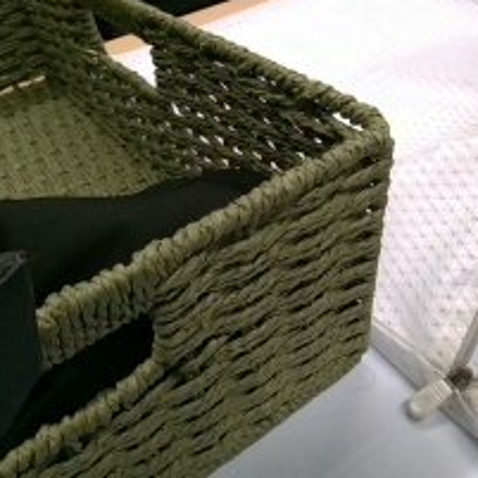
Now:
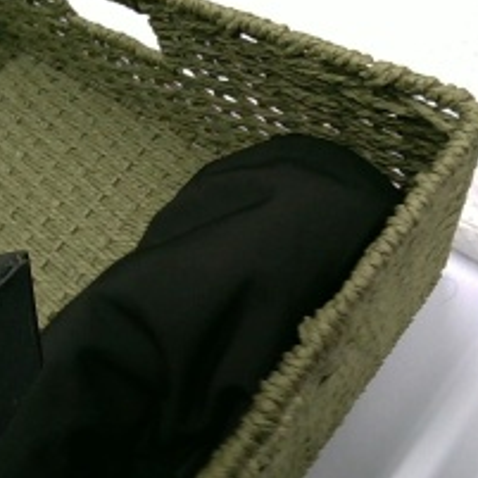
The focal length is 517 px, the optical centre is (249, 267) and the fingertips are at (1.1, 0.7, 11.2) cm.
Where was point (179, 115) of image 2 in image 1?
[166, 161]
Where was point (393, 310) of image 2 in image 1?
[285, 353]
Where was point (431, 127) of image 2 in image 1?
[341, 139]
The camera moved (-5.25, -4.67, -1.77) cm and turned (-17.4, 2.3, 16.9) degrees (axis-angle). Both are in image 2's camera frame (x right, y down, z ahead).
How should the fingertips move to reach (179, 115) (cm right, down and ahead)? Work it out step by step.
Match in image 1: (166, 161)
Lens distortion: small
Corrected for the turn = (166, 161) rotated by (17.4, -2.3, -16.9) degrees = (79, 19)
Disparity in x = 79 − 179 = -100 px
Pixels from centre = 79 − 249 = -170 px
Depth = (focal length × move right − pixels from centre × move ahead) ÷ disparity = (517 × (-5.25) − (-170) × (-1.77)) ÷ (-100) = (-2714.25 − 300.9) ÷ (-100) = -3015.15 ÷ (-100) = 30.2 cm
Right of the camera = (x − centre x) × depth ÷ focal length = (179 − 249) × 30.2 ÷ 517 = -4.1 cm
Down from the camera = (y − centre y) × depth ÷ focal length = (115 − 267) × 30.2 ÷ 517 = -8.9 cm
From the fingertips = (right, down, depth) − fingertips = (-4.1, -8.9, 30.2) − (1.1, 0.7, 11.2) = (-5.2, -9.6, 19.0) cm
Between the fingers? no
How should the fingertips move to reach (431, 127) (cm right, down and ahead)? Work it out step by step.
Match in image 1: (341, 139)
Lens distortion: small
Corrected for the turn = (341, 139) rotated by (17.4, -2.3, -16.9) degrees = (259, -66)
Disparity in y = -66 − 127 = -193 px
Pixels from centre = -66 − 267 = -333 px
Depth = (focal length × move down − pixels from centre × move ahead) ÷ disparity = (517 × (-4.67) − (-333) × (-1.77)) ÷ (-193) = (-2414.39 − 589.41) ÷ (-193) = -3003.8 ÷ (-193) = 15.6 cm
Right of the camera = (x − centre x) × depth ÷ focal length = (431 − 249) × 15.6 ÷ 517 = 5.5 cm
Down from the camera = (y − centre y) × depth ÷ focal length = (127 − 267) × 15.6 ÷ 517 = -4.2 cm
From the fingertips = (right, down, depth) − fingertips = (5.5, -4.2, 15.6) − (1.1, 0.7, 11.2) = (4.4, -4.9, 4.4) cm
Between the fingers? no
